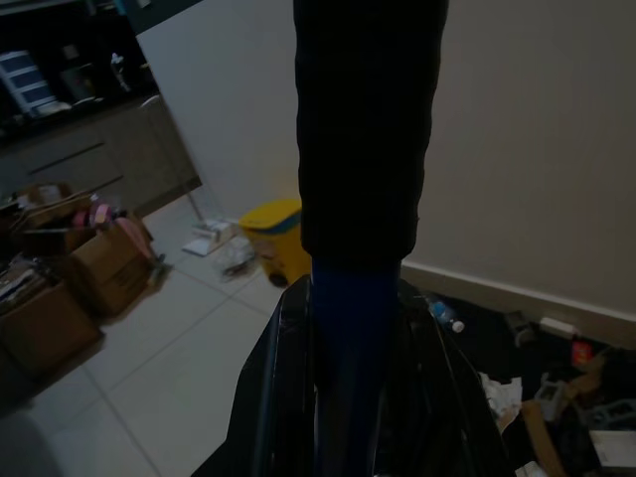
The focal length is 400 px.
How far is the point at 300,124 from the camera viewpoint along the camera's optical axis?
67 millimetres

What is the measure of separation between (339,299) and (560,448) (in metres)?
0.82

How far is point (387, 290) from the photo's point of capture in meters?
0.07

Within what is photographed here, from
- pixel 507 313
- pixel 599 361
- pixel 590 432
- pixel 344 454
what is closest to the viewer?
pixel 344 454

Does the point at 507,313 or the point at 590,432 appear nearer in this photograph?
the point at 590,432

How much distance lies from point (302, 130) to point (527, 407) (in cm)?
84.3

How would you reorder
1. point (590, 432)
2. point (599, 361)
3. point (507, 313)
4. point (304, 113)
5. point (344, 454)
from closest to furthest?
point (304, 113), point (344, 454), point (590, 432), point (599, 361), point (507, 313)

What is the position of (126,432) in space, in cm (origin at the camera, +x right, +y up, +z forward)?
(-49.9, -49.7, 101.4)

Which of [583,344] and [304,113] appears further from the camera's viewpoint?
[583,344]

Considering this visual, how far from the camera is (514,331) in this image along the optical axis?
0.93 meters

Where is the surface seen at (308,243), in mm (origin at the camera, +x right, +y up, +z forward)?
(-2, -1, 72)

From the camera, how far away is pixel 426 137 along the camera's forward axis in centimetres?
6.7

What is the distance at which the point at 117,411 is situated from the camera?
108.2 cm

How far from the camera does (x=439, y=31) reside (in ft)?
0.23

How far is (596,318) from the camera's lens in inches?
33.28

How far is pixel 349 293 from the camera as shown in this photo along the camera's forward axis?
0.07 m

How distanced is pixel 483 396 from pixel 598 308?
965 millimetres

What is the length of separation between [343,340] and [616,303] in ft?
3.16

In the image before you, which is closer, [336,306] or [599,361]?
[336,306]

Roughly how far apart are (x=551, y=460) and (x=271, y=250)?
886 mm

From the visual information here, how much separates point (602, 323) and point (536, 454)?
0.33 m

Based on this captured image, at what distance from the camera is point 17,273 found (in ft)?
4.12

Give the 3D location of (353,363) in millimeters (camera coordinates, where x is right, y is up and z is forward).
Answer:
(7, -24, 78)
